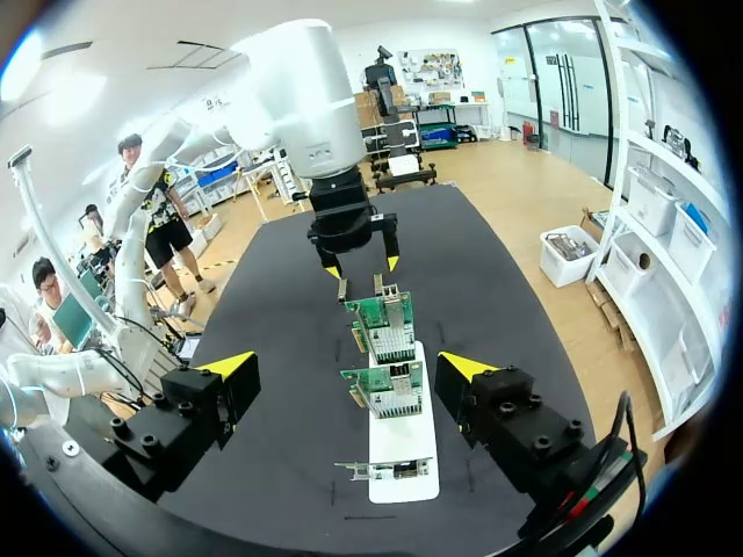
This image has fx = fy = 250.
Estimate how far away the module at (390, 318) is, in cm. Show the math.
Actual span ≈ 6.2 cm
Edges: (354, 322), (412, 316)
Span in pixels = √((412 - 354)² + (322 - 316)²) = 58 px
Distance from the camera = focal length · actual span / span in pixels = 250 · 6.2 / 58 = 26.7 cm
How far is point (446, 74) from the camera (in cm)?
249.9
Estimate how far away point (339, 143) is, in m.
0.240
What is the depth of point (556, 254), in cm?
104.0
